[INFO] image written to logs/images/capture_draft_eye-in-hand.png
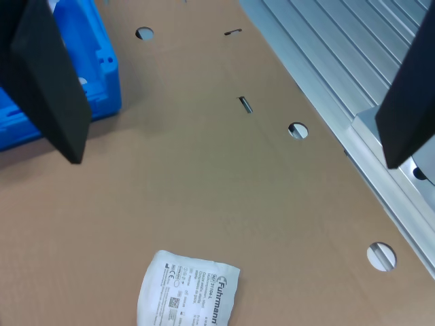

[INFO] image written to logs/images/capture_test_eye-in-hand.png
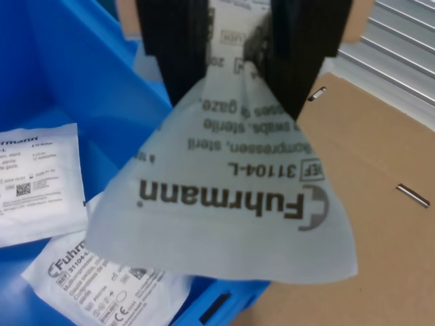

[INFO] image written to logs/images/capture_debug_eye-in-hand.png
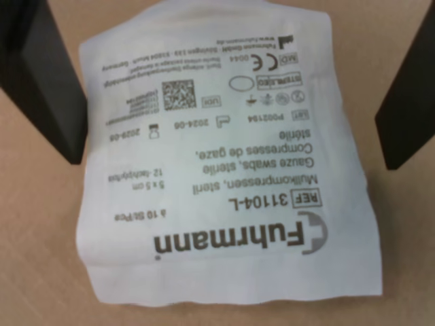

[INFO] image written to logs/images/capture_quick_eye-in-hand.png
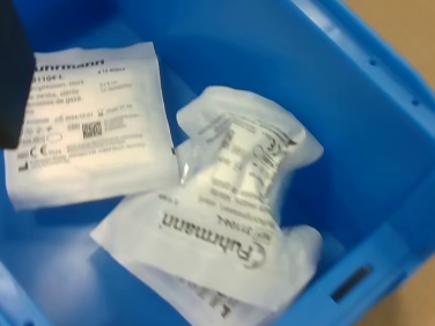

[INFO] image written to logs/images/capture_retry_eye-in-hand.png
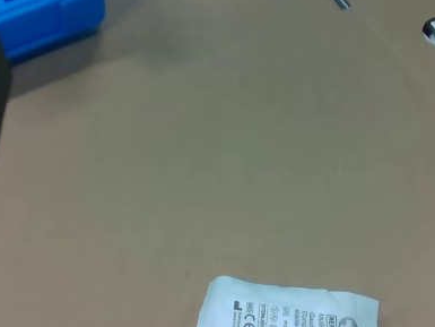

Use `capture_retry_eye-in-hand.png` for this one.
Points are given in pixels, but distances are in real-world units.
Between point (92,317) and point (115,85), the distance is 14.3cm.
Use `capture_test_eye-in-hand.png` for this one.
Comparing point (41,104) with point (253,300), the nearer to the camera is point (253,300).
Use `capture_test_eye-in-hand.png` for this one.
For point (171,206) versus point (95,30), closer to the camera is point (171,206).
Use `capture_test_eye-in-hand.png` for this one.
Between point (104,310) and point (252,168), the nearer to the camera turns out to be point (252,168).
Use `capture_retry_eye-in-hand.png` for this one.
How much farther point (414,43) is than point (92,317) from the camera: 9.7cm.
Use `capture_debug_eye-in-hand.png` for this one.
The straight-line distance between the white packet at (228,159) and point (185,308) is 4.8cm.
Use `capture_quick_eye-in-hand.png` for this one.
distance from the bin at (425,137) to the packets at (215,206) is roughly 9.7cm
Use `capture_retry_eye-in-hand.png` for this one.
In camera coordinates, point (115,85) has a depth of 42.1cm.
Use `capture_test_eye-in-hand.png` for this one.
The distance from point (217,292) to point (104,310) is 6.3cm.
